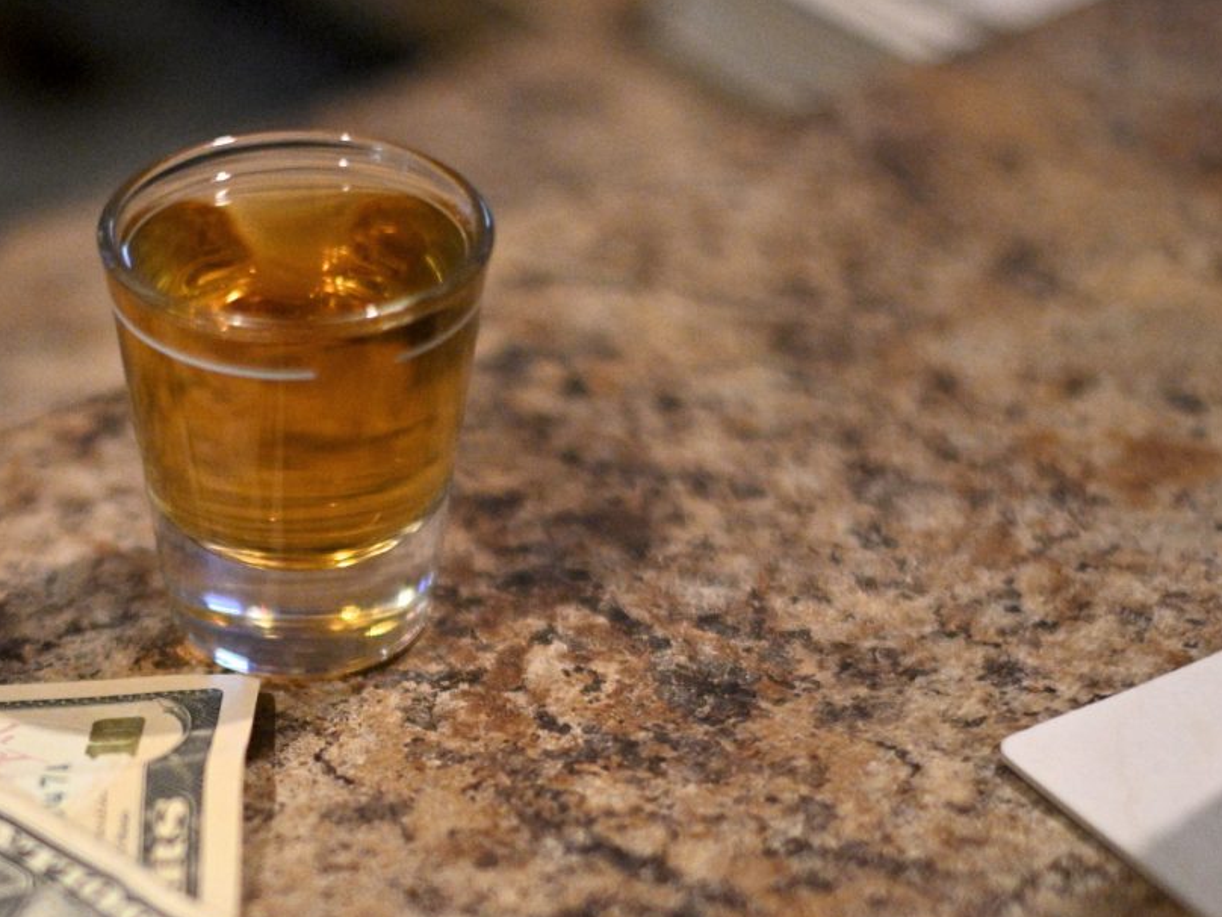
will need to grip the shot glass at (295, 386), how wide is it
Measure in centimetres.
4.0 centimetres
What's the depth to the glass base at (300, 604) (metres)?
0.459 metres
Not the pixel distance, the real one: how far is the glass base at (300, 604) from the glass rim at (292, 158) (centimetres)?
5.6 centimetres
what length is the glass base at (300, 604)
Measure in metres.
0.032 metres
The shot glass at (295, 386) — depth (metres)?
0.434 metres
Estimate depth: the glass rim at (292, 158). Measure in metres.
0.465 metres
